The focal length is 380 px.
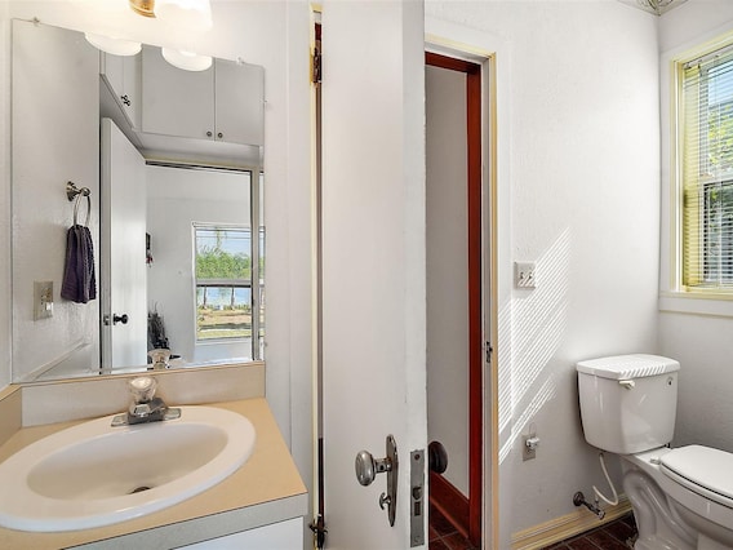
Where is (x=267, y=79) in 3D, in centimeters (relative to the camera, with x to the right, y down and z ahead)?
(-30, -60, 115)

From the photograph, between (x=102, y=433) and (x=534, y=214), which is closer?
(x=102, y=433)

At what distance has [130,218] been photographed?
3.51 ft

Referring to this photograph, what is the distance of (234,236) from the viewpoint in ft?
3.74

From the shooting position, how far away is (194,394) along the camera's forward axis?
105cm

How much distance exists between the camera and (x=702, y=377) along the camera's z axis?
5.49 feet

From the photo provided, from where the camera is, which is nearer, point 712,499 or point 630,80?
point 712,499

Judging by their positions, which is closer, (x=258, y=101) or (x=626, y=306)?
(x=258, y=101)

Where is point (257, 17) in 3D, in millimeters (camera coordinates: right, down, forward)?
(-326, -770, 1129)

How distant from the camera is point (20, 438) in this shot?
2.74 feet

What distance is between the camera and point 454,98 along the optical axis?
71.8 inches

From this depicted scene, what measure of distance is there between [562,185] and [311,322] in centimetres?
116

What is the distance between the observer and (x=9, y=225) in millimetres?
886

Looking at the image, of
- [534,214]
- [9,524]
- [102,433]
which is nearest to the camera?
[9,524]

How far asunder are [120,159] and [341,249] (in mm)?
685

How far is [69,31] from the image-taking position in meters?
0.96

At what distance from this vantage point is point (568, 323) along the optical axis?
5.18 ft

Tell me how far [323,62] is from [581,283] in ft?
4.40

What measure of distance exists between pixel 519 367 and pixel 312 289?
0.88 m

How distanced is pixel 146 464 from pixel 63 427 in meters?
0.22

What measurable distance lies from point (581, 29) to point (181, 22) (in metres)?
1.54

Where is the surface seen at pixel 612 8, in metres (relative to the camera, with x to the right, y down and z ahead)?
(1.08, -1.17, 1.63)

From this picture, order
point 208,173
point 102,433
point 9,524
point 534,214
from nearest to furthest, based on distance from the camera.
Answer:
point 9,524 < point 102,433 < point 208,173 < point 534,214
